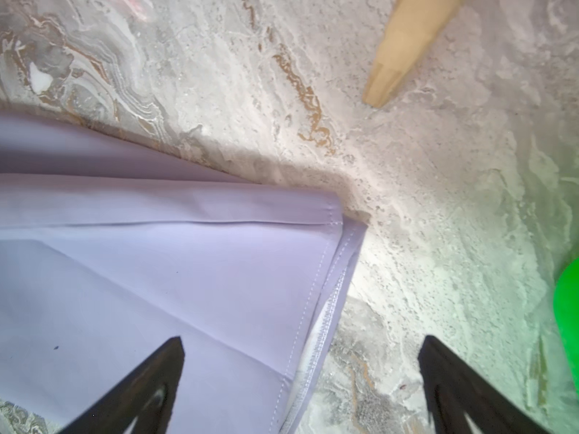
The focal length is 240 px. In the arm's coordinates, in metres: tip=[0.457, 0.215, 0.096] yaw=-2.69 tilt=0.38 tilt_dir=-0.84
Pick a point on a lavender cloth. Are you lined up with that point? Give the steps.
Lavender cloth: pixel (114, 247)
Spot straight below the gripper: (310, 278)
Offset right in the image ≈ -0.146 m
Offset up in the image ≈ 0.017 m
Image right, in the arm's axes = (cos(yaw), sin(yaw)) = (cos(-2.69), sin(-2.69)) = (-0.900, -0.436)
Image up, in the arm's axes = (-sin(yaw), cos(yaw)) = (0.436, -0.900)
Move = offset right × image right + offset up × image up = -0.146 × (-0.900, -0.436) + 0.017 × (0.436, -0.900) = (0.139, 0.048) m
Target = tip + move = (0.457, 0.215) + (0.139, 0.048) = (0.596, 0.263) m
Distance to move = √(0.139² + 0.048²) = 0.147 m
Lined up (within 0.02 m)? 0.147 ≥ 0.02, so no
